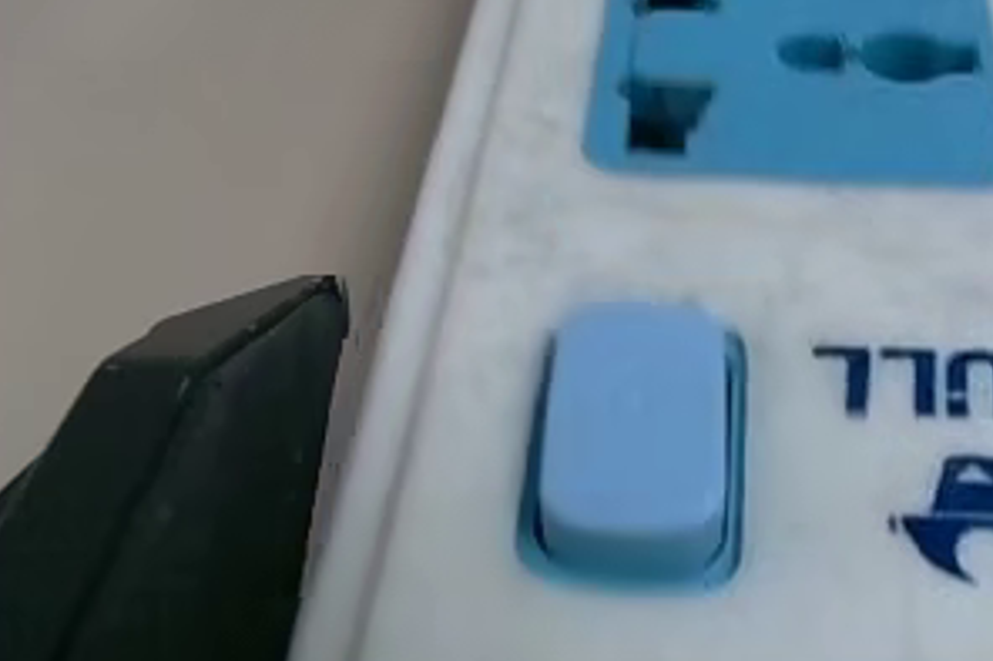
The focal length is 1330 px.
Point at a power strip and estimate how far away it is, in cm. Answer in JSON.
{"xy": [803, 592], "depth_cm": 7.2}
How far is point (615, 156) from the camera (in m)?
0.10
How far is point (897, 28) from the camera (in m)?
0.11
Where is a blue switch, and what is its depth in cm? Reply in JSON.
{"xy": [632, 498], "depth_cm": 7.3}
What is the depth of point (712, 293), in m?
0.09
